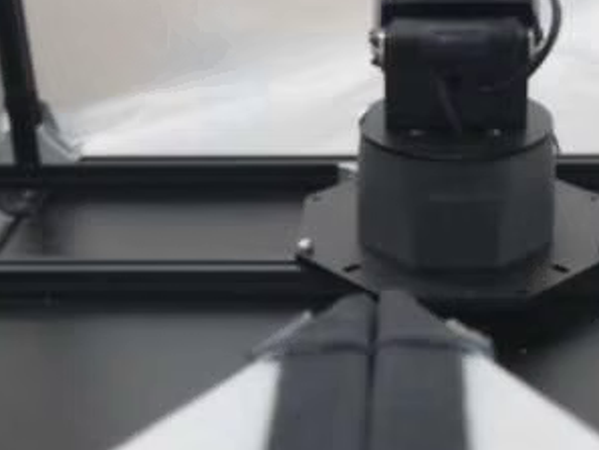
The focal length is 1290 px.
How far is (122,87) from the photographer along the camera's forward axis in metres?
1.12

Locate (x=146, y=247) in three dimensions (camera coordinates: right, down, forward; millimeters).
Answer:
(-108, 16, 914)

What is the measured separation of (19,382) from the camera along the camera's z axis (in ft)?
2.46

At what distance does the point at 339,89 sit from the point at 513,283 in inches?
15.85

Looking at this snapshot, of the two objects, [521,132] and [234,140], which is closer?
[521,132]

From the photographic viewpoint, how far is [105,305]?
83.4cm

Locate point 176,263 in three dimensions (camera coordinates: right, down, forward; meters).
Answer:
(-0.080, 0.025, 0.845)

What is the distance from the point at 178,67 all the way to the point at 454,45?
441 millimetres

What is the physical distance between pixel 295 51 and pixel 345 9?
0.06 metres

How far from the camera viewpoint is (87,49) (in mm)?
1099

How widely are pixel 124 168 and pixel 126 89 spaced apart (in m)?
0.13

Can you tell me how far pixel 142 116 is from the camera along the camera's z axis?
3.702 feet

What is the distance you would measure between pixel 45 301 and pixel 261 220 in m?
0.18

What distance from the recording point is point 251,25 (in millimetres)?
1110

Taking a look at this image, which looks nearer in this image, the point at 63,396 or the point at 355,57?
the point at 63,396

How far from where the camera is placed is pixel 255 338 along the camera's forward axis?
785 mm

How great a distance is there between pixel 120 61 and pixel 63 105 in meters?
0.06

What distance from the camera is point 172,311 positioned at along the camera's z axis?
82.1 cm

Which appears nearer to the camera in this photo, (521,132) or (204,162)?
(521,132)

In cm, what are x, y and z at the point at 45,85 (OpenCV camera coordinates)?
(-21.3, -11.6, 110.4)

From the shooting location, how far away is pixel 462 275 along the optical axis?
78.7 centimetres
